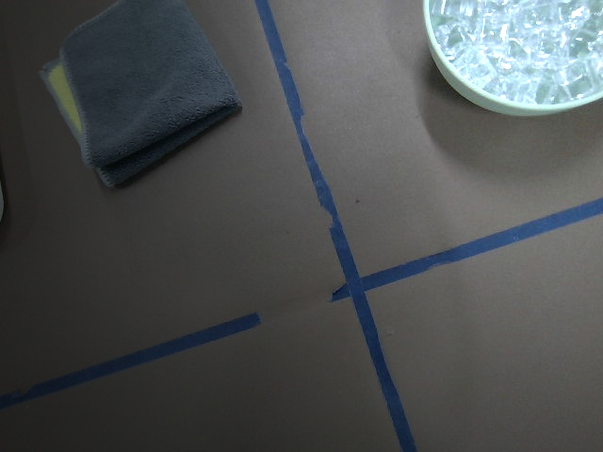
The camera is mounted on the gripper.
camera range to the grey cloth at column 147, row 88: 33.0 cm
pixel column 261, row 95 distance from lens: 33.2 cm
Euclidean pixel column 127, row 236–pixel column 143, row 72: 12.7 cm
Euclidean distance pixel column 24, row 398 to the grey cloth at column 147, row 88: 25.4 cm
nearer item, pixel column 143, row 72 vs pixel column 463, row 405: pixel column 463, row 405
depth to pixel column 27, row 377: 33.2 cm
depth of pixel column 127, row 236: 33.4 cm
